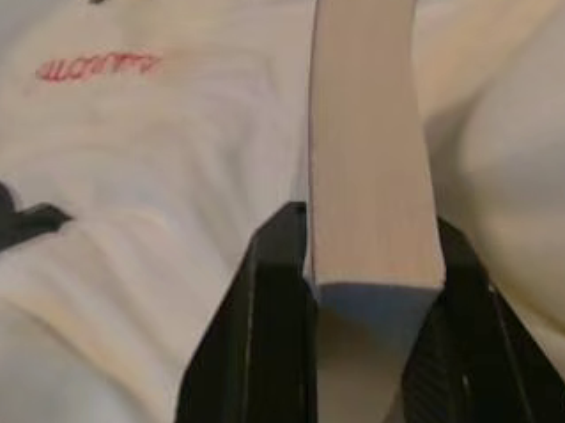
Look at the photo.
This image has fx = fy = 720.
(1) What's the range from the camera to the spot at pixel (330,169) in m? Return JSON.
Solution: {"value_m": 0.079}
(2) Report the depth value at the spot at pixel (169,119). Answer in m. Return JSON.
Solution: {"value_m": 0.411}
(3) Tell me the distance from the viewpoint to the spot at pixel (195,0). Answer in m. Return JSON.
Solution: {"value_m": 0.585}
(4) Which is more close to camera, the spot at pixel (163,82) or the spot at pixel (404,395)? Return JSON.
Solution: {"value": "spot at pixel (404,395)"}
